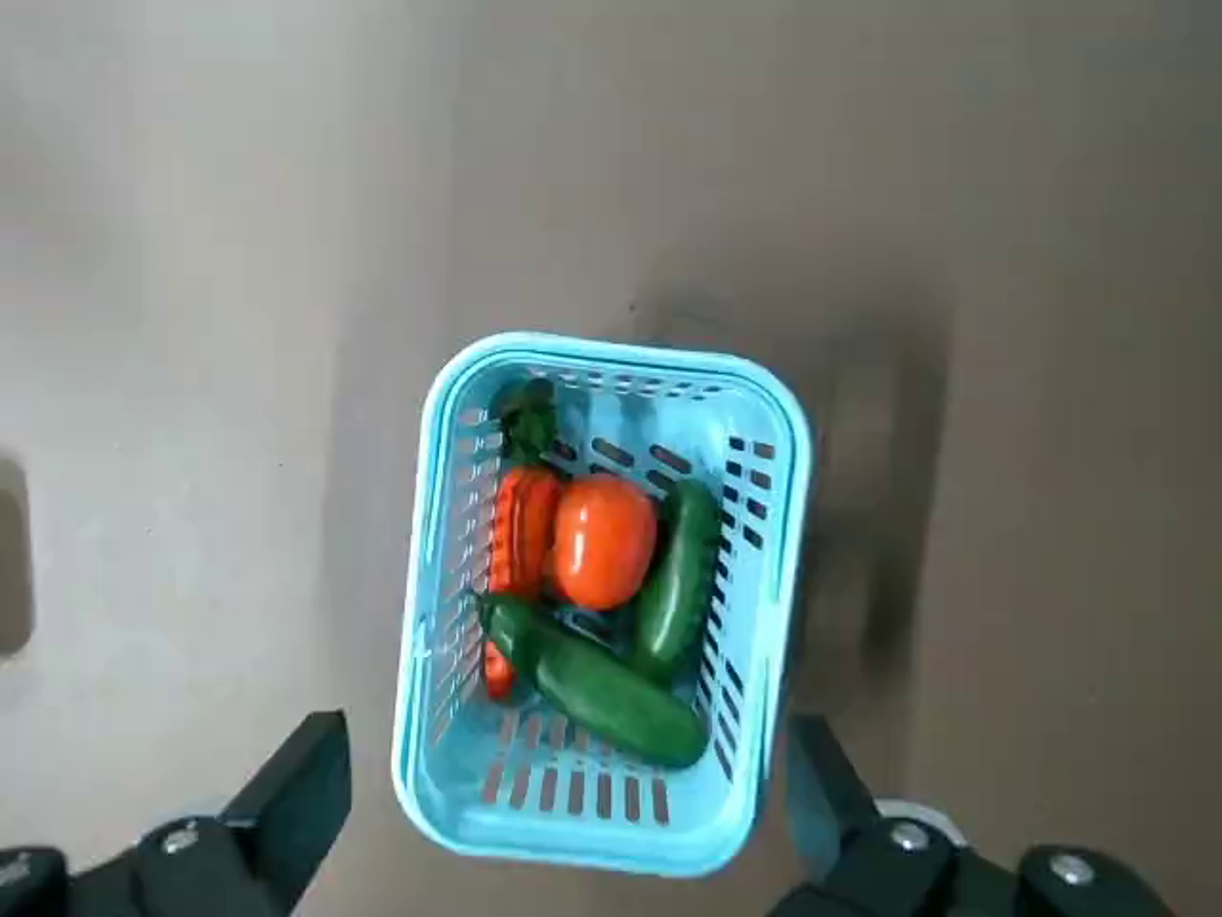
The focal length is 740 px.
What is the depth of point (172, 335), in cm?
51.8
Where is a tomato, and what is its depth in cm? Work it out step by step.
Location: (606, 539)
Endpoints: (598, 609), (610, 476)
Size in pixels = sqrt((610 - 598)**2 + (609 - 476)**2) = 134 px
True size ~ 8.5 cm
Depth = focal length * true size / size in pixels = 740 * 8.5 / 134 = 46.9 cm
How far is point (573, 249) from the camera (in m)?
0.515
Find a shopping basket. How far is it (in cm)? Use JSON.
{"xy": [764, 572], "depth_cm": 39.9}
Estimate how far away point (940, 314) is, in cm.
52.1
